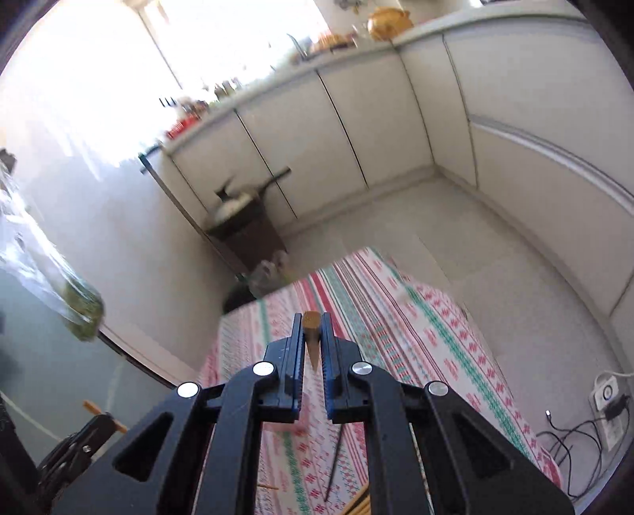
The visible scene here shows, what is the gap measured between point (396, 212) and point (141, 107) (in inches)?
55.52

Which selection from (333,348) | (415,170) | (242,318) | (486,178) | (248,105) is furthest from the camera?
(415,170)

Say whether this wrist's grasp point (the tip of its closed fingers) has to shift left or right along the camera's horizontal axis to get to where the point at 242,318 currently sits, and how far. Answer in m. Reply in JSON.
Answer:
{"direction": "left", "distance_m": 0.186}

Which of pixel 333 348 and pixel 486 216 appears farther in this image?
pixel 486 216

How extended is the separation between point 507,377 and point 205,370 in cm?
77.3

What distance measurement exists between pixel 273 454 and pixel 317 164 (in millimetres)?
1131

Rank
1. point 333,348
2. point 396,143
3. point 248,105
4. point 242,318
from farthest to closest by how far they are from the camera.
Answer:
point 396,143 > point 248,105 > point 242,318 > point 333,348

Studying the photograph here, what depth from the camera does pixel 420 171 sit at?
116.3cm

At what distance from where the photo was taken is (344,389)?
2.82 inches

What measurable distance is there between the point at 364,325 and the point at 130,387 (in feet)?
1.71

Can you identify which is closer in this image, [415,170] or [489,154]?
[489,154]

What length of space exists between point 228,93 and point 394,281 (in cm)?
160.4

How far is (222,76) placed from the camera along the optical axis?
1.23m

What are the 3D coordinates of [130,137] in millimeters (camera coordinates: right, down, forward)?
(-785, -534, 725)

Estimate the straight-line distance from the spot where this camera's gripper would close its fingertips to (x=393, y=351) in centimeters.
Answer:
30.4

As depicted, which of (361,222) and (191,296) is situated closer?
(191,296)

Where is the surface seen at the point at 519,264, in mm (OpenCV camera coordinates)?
(697, 10, 605)

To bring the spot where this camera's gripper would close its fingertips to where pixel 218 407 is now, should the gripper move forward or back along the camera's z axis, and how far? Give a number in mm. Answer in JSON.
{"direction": "back", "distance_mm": 67}

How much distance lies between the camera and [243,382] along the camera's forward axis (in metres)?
0.07

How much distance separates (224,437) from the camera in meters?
0.05

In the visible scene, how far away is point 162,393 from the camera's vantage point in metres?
0.45

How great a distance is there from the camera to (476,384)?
26.3 centimetres

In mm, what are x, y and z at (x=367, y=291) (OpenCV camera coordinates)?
(112, 61, 492)

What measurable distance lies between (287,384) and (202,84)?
1.88 m

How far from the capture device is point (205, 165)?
1043 mm

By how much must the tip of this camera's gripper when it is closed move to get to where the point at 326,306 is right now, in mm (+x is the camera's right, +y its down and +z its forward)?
(28, 58, 382)

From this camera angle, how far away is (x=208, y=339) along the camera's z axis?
0.86 metres
